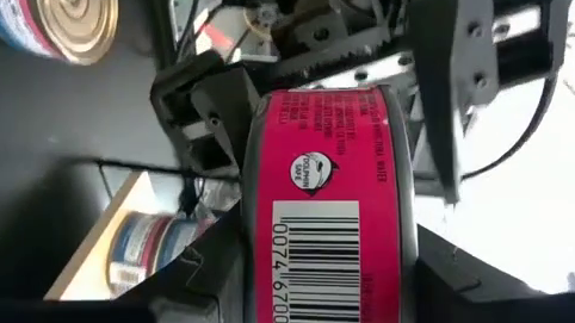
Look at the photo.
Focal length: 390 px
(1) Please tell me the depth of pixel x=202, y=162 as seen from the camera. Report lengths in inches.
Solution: 8.3
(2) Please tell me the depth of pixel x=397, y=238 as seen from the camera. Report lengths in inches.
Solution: 2.9
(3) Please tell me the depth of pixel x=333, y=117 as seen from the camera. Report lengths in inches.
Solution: 3.3
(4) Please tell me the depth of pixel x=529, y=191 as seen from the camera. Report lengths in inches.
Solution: 117.5
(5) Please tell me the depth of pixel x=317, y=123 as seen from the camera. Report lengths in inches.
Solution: 3.3
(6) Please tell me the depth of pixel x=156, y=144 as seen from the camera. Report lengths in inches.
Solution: 19.6
